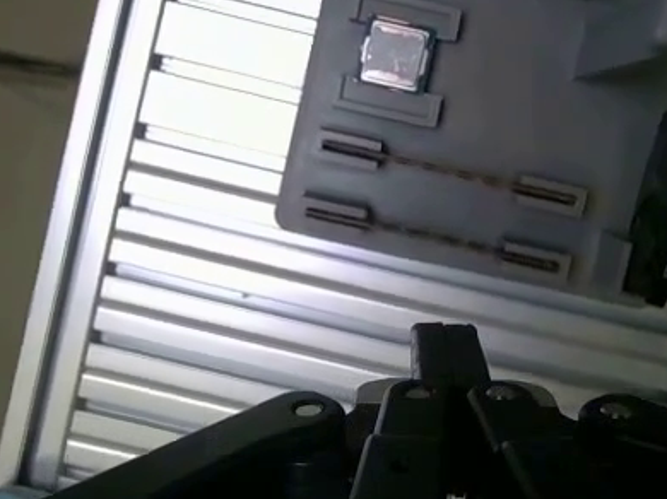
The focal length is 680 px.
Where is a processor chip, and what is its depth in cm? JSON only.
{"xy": [397, 50], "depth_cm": 35.6}
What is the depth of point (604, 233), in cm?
36.8
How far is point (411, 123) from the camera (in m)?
0.360
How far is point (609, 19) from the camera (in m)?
0.327
